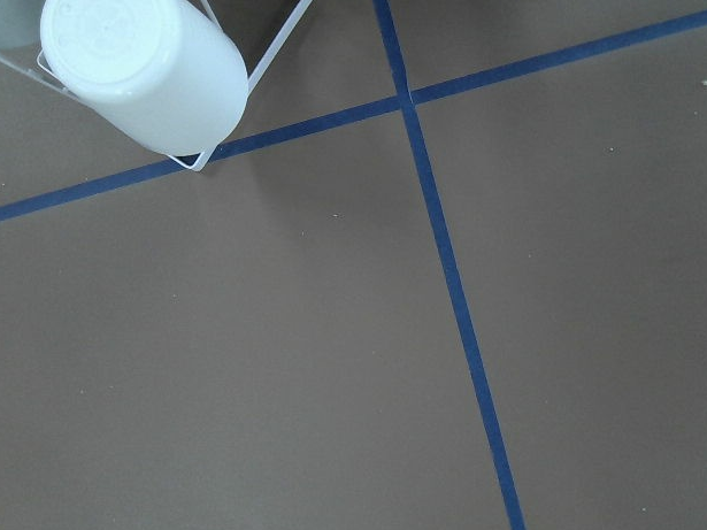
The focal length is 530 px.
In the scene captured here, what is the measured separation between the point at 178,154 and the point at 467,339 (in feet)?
0.73

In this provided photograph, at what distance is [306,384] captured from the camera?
1.242ft

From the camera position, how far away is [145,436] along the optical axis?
38.5 centimetres

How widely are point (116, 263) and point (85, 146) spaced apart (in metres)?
0.09

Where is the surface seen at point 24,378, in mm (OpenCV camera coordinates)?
(-239, 83, 387)

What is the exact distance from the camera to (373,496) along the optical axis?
0.38 meters

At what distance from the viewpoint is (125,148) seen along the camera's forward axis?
378 mm

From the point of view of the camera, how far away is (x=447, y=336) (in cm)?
37.3

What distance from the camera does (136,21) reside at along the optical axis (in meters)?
0.21

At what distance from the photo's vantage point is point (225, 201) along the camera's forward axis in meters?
0.38

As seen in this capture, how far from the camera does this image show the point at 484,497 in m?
0.38

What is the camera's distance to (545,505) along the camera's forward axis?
374 mm

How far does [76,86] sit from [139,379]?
23.4 centimetres

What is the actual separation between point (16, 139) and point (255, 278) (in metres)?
0.20

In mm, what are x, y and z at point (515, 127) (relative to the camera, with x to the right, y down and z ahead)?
(111, -94, 366)

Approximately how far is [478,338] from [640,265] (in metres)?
0.12

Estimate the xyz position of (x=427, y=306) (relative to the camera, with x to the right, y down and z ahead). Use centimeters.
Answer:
(5.1, 2.9, 37.3)

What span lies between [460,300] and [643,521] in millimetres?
202
